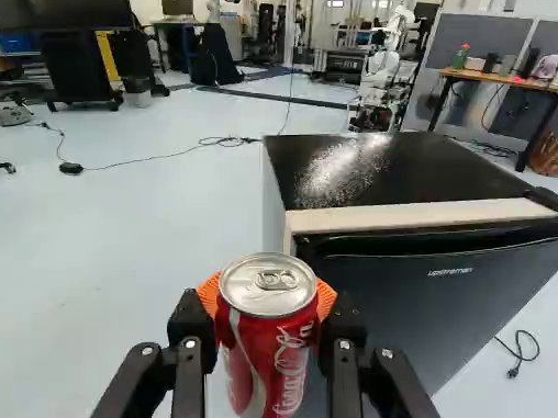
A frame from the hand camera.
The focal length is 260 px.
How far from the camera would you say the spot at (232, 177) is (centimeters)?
Roughly 219.9 cm from the viewpoint.
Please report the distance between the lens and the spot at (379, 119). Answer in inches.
The spot at (379, 119) sits about 117.3 in away.
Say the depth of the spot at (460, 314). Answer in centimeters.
46.5 cm, roughly.
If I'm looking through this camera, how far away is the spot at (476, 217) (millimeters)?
Maybe 402 mm.
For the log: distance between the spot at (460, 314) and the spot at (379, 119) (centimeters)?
Looks like 286.3 cm.
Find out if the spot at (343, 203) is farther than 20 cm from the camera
yes
